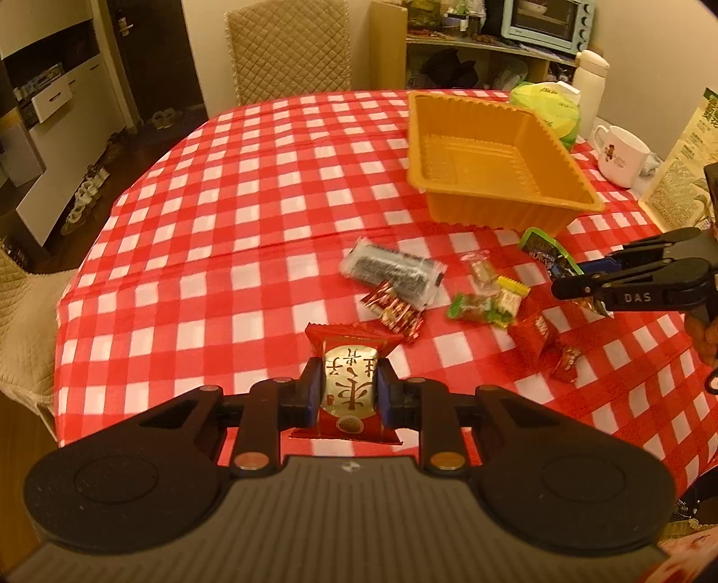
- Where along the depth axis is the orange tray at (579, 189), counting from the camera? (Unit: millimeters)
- 307 millimeters.
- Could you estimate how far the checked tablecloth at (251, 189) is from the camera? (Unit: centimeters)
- 41.1 centimeters.
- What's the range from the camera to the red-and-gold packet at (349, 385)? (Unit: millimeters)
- 130 millimeters.
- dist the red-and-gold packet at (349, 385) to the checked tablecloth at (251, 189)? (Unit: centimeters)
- 34.9 centimeters.
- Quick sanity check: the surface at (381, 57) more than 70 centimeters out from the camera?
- Yes.
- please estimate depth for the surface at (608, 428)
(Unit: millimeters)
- 201 millimeters.
